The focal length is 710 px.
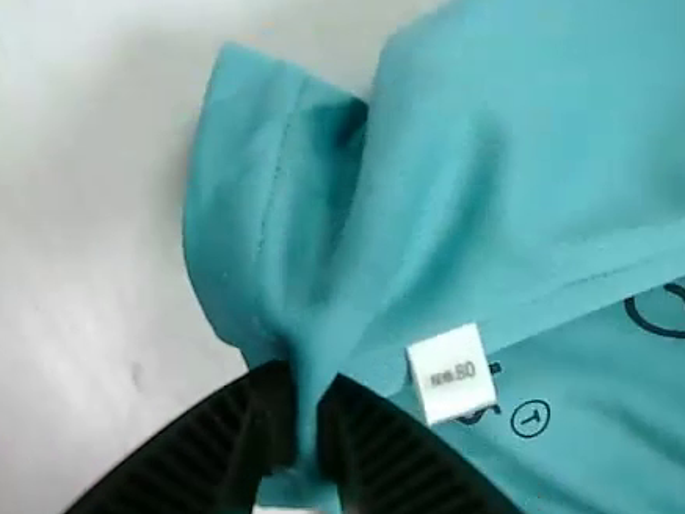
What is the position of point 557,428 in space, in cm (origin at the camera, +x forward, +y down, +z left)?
(20.2, 4.9, -6.2)

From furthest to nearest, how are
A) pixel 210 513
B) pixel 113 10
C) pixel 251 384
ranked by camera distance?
1. pixel 113 10
2. pixel 251 384
3. pixel 210 513

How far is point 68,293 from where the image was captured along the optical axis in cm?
21.4

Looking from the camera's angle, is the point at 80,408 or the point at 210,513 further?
the point at 80,408

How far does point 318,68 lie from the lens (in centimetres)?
19.7

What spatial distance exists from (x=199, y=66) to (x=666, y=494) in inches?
7.25

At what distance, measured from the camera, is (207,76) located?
19.9cm

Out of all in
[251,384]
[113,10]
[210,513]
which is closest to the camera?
[210,513]

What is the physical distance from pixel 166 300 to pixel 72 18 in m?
0.08

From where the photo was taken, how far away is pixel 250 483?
0.357 ft

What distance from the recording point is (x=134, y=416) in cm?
22.2

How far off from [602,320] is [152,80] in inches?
5.61

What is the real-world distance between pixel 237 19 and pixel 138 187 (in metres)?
0.06

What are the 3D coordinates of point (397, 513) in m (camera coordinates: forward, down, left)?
(0.094, 0.034, -0.007)

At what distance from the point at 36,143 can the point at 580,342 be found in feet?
0.54

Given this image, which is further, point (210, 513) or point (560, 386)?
point (560, 386)

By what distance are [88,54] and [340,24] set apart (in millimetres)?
71

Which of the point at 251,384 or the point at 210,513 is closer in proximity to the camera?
the point at 210,513

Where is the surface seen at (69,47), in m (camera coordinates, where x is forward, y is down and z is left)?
(0.199, -0.058, 0.076)

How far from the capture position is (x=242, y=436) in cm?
10.9

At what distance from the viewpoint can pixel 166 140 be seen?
0.20 metres

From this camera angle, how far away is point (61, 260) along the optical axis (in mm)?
212

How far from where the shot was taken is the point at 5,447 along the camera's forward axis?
0.742 ft
